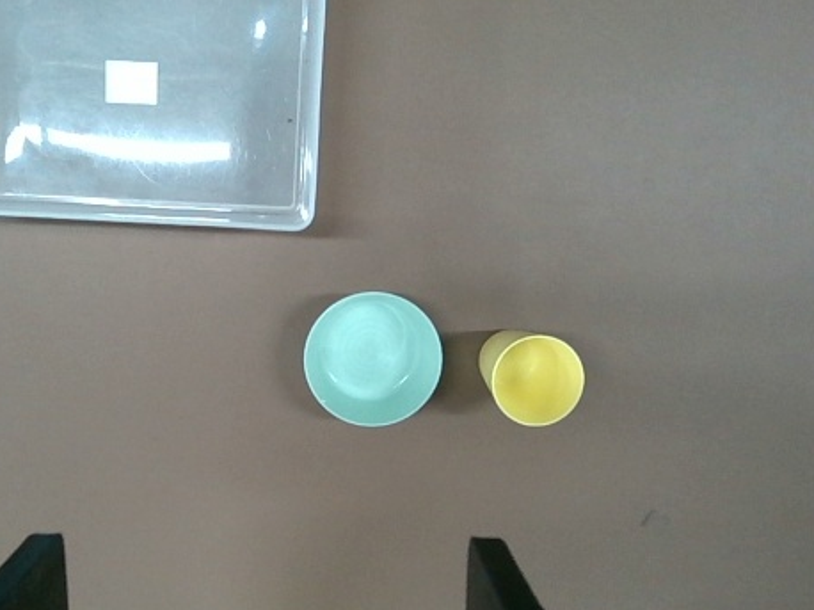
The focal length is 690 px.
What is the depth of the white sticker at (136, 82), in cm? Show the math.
True size ≈ 4.5 cm
Edges: (105, 82), (157, 82)
Apparent size = 157 - 105 = 52 px
Distance from the camera = focal length × true size / apparent size = 690 × 4.5 / 52 = 59.7 cm
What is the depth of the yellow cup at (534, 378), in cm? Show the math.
True size ≈ 8.1 cm
Edges: (484, 378), (583, 378)
Apparent size = 583 - 484 = 99 px
Distance from the camera = focal length × true size / apparent size = 690 × 8.1 / 99 = 56.5 cm
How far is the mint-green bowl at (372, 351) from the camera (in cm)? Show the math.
True size ≈ 12.3 cm
Edges: (304, 359), (441, 359)
Apparent size = 441 - 304 = 137 px
Distance from the camera = focal length × true size / apparent size = 690 × 12.3 / 137 = 61.9 cm
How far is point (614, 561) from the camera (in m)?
0.679
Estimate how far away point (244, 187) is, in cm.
61.7
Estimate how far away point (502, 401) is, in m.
0.574
